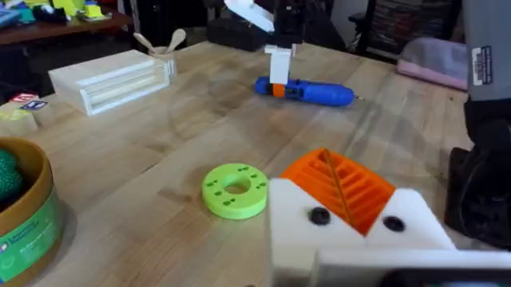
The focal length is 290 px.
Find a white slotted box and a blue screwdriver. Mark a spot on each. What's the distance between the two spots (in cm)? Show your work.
White slotted box: at (112, 80), depth ≈ 56.4 cm
Blue screwdriver: at (310, 91), depth ≈ 60.7 cm
Difference in the image plane ≈ 39.5 cm
Depth difference = 60.7 - 56.4 = 4.3 cm
Distance = sqrt(difference in the image plane^2 + depth difference^2) = sqrt(39.5^2 + 4.3^2) = 39.7 cm
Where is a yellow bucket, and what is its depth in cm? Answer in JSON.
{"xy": [23, 231], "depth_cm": 25.2}
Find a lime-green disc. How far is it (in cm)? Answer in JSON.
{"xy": [234, 190], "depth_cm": 39.8}
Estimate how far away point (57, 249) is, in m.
0.312
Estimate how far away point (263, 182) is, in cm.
39.2
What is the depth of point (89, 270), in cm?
30.1
